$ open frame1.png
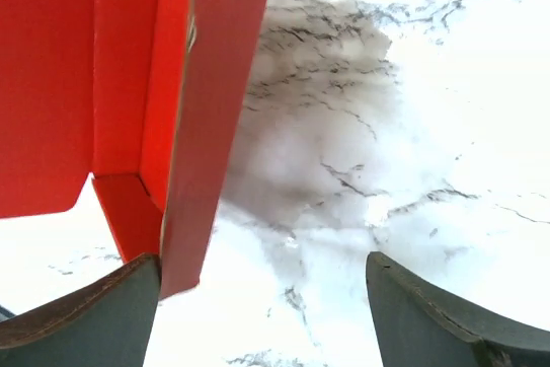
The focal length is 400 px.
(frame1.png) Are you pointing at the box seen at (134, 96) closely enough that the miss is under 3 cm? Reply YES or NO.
NO
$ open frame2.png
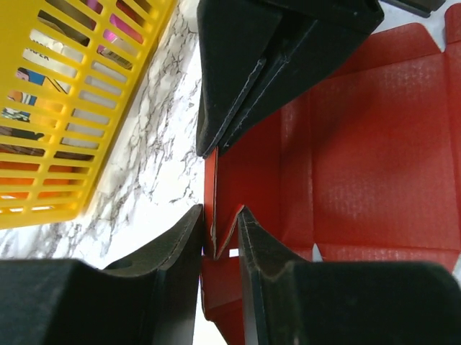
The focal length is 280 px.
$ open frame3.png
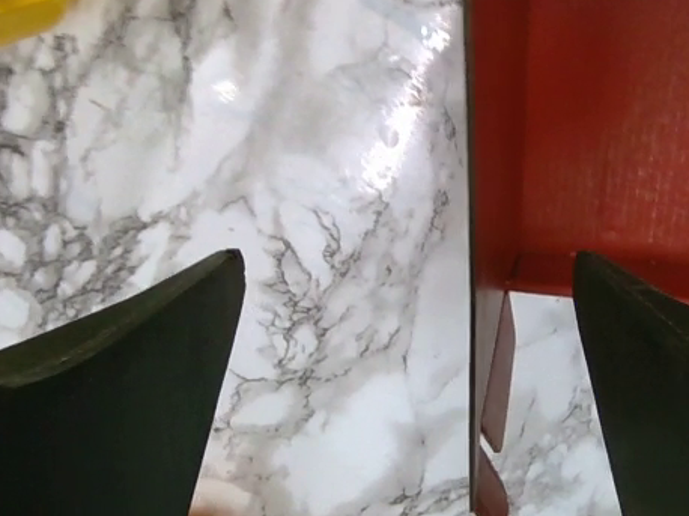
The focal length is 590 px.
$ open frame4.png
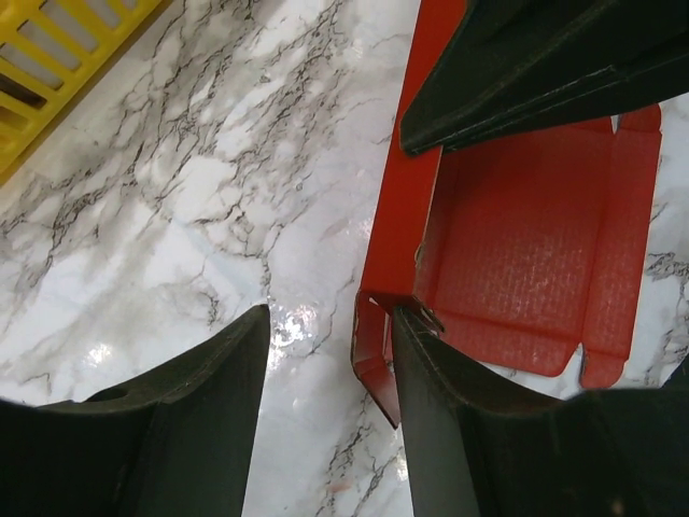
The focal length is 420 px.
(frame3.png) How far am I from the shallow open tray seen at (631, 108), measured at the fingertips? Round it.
around 12 cm
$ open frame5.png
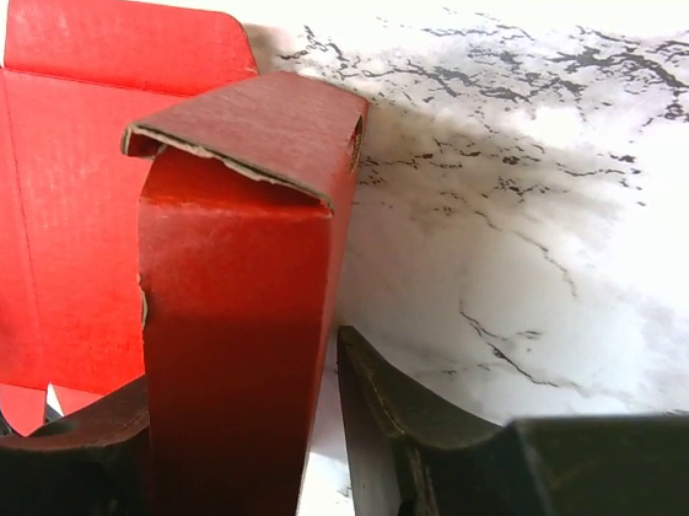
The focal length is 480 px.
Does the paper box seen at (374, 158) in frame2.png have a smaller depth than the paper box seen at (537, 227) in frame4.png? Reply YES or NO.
YES
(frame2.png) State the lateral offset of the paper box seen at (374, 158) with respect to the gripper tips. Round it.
right: 9 cm
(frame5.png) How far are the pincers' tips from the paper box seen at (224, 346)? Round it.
around 8 cm
